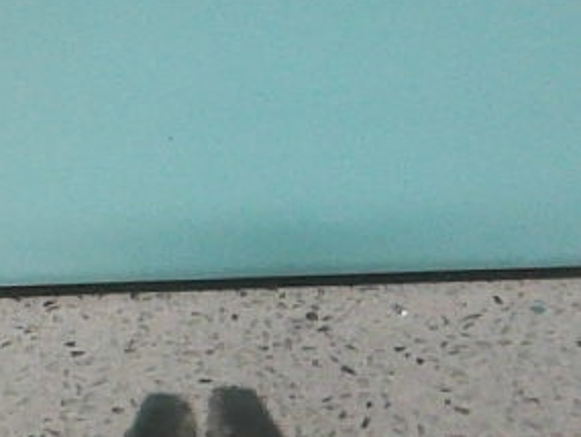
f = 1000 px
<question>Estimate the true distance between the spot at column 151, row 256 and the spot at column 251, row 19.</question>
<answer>5.8 centimeters</answer>
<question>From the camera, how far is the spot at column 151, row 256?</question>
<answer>20.6 centimeters</answer>
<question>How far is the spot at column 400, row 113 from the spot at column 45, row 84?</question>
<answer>6.5 centimeters</answer>
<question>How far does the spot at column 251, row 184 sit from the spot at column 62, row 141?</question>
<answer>3.7 centimeters</answer>
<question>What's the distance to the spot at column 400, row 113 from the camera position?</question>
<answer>18.7 centimeters</answer>
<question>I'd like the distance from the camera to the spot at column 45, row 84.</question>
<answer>17.7 centimeters</answer>
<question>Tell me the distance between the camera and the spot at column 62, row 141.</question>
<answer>18.5 centimeters</answer>
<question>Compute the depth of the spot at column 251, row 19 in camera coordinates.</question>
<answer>17.2 centimeters</answer>
